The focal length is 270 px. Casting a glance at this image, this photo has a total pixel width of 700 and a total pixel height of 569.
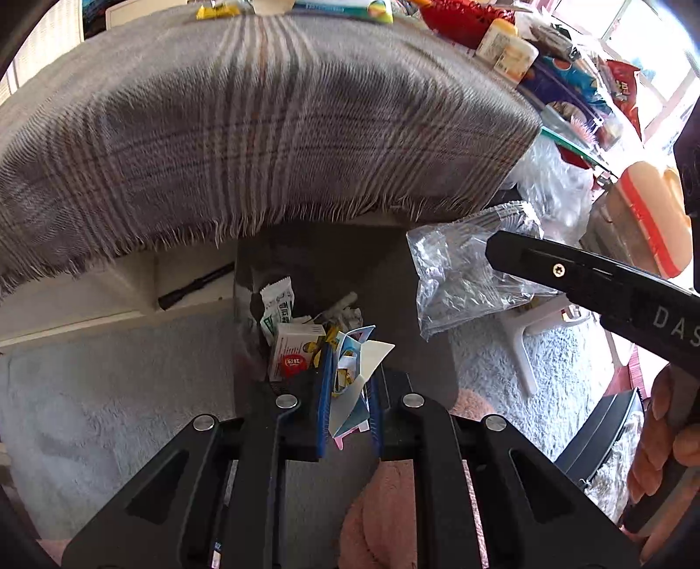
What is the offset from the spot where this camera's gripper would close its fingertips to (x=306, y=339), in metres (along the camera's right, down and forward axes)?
(-0.058, 0.041, 0.217)

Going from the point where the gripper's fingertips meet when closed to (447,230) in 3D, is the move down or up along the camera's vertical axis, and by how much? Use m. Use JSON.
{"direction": "up", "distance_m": 0.063}

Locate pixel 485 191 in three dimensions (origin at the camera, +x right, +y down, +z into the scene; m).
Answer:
(0.158, -0.105, 0.274)

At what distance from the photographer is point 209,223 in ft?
0.637

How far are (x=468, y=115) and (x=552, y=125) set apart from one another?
249 mm

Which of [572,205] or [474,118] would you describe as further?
[572,205]

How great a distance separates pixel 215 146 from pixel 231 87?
40 mm

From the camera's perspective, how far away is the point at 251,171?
0.540ft

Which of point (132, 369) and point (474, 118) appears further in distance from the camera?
point (132, 369)

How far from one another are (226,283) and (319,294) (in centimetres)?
15.2

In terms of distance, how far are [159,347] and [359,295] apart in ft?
1.081

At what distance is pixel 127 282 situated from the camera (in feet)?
0.824

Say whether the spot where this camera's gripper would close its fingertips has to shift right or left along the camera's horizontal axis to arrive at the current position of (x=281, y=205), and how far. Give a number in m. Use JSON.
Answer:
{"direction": "left", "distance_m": 0.057}

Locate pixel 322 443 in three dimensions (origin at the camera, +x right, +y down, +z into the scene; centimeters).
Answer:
(-0.8, 4.5, 6.5)

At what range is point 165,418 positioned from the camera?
0.311m

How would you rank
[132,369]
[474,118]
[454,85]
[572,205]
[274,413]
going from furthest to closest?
[132,369] → [572,205] → [474,118] → [454,85] → [274,413]

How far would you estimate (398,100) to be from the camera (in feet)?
0.478

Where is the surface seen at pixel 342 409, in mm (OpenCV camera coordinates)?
(-3, 55, 107)

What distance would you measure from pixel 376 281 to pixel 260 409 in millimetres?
275

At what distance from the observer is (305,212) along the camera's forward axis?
0.236 meters

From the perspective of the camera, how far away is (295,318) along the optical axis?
1.207 feet

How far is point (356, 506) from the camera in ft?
1.050

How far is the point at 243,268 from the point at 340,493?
37.5 centimetres

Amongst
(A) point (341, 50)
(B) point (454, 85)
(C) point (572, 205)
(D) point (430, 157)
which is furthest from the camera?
(C) point (572, 205)

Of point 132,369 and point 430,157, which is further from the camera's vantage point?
point 132,369

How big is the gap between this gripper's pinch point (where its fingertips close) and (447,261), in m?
0.072

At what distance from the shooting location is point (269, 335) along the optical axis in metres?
0.347
